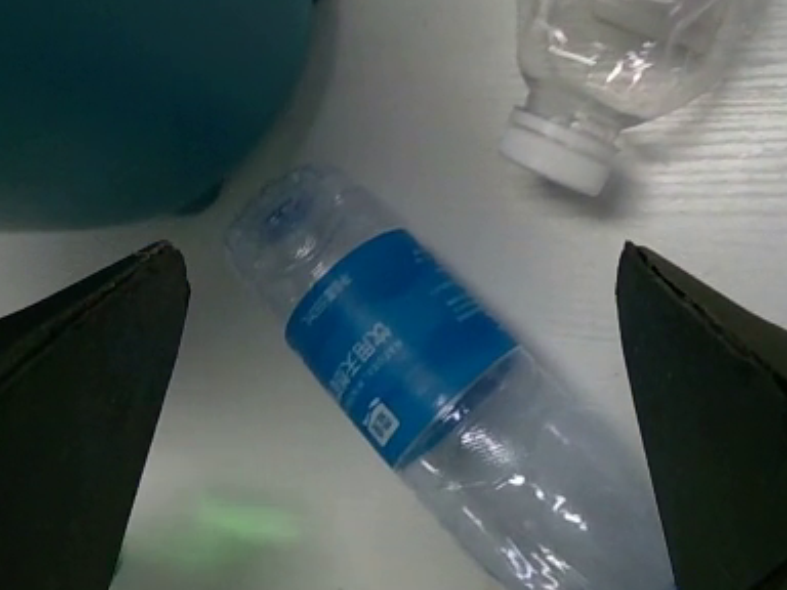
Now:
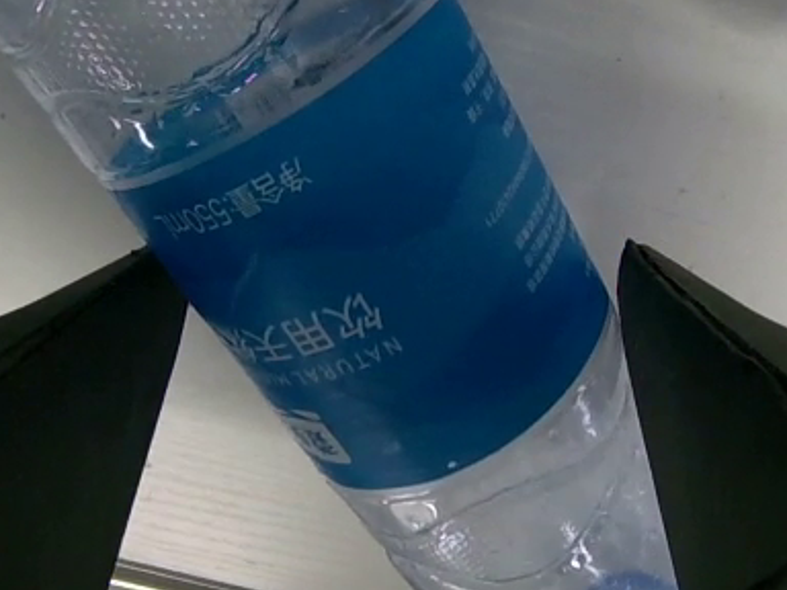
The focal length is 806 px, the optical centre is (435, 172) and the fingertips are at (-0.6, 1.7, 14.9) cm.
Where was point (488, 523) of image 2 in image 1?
[469, 451]
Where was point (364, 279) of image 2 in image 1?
[382, 322]
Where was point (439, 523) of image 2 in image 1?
[446, 461]
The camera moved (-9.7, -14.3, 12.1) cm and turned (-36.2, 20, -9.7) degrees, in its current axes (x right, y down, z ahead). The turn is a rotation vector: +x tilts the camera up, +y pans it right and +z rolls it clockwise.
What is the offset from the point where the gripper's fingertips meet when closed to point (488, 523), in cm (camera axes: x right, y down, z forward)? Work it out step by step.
Same point in image 1: (469, 451)
Lens distortion: small
With the camera's turn undone = (469, 451) rotated by (36.2, -20, 9.7) degrees = (167, -103)
Shift in y = -103 − 523 = -626 px
Pixels from centre = -103 − 172 = -275 px
Depth = (focal length × move down − pixels from centre × move ahead) / shift = (806 × (-14.3) − (-275) × 12.1) / (-626) = (-11525.8 − (-3327.5)) / (-626) = -8198.3 / (-626) = 13.1 cm
Right of the camera = (x − centre x) × depth / focal length = (488 − 435) × 13.1 / 806 = 0.9 cm
Down from the camera = (y − centre y) × depth / focal length = (523 − 172) × 13.1 / 806 = 5.7 cm
Offset = (right, down, depth) − fingertips = (0.9, 5.7, 13.1) − (-0.6, 1.7, 14.9) = (1.5, 4.0, -1.8) cm
Between the fingers? maybe
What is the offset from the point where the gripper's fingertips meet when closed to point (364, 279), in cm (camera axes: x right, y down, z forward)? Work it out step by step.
Same point in image 1: (382, 322)
Lens distortion: small
With the camera's turn undone = (382, 322) rotated by (36.2, -20, 9.7) degrees = (69, -274)
Shift in y = -274 − 279 = -553 px
Pixels from centre = -274 − 172 = -446 px
Depth = (focal length × move down − pixels from centre × move ahead) / shift = (806 × (-14.3) − (-446) × 12.1) / (-553) = (-11525.8 − (-5396.6)) / (-553) = -6129.2 / (-553) = 11.1 cm
Right of the camera = (x − centre x) × depth / focal length = (364 − 435) × 11.1 / 806 = -1.0 cm
Down from the camera = (y − centre y) × depth / focal length = (279 − 172) × 11.1 / 806 = 1.5 cm
Offset = (right, down, depth) − fingertips = (-1.0, 1.5, 11.1) − (-0.6, 1.7, 14.9) = (-0.4, -0.2, -3.8) cm
Between the fingers? no
